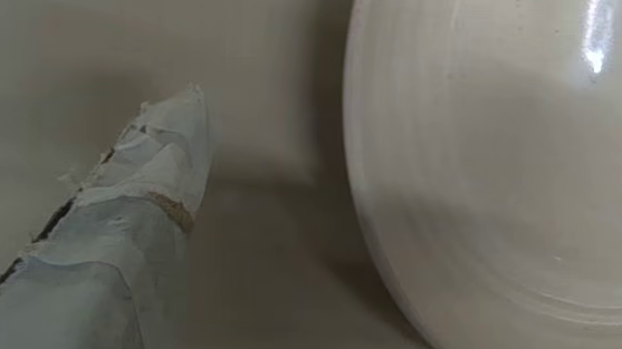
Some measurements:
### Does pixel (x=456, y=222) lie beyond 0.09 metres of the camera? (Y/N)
Y.

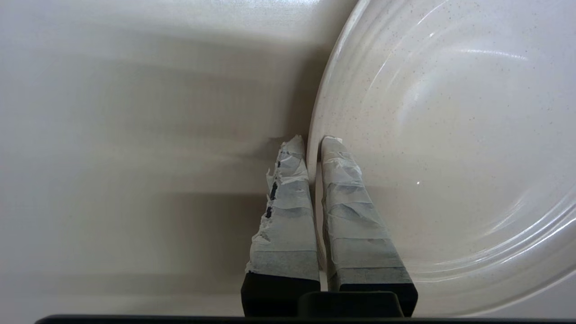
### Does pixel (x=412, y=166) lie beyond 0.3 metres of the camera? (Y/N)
N.

